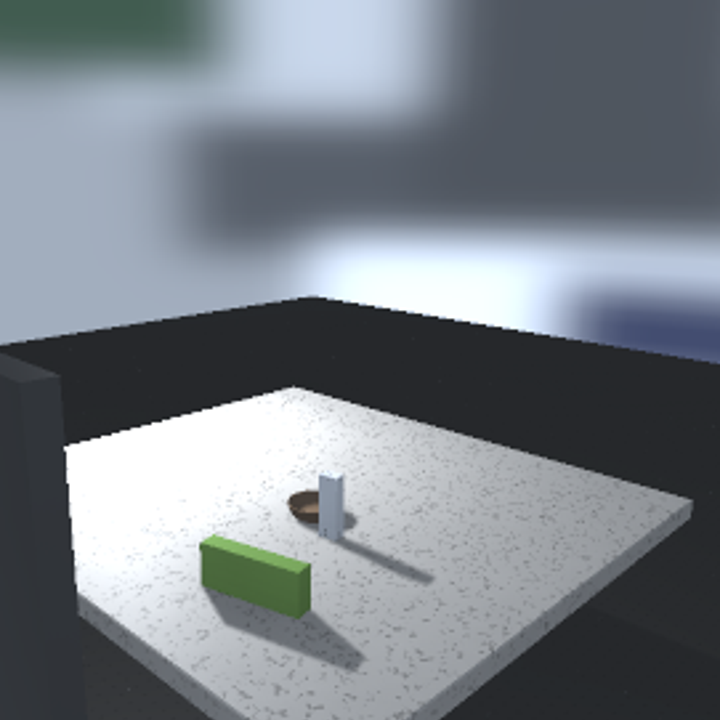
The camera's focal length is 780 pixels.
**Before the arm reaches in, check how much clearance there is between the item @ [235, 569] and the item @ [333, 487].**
6.0 inches.

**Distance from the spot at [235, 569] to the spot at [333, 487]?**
7.2 inches.

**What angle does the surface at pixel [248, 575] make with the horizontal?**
89 degrees.

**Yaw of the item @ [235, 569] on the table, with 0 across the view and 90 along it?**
28 degrees.

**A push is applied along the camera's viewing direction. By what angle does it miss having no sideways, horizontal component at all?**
76 degrees.

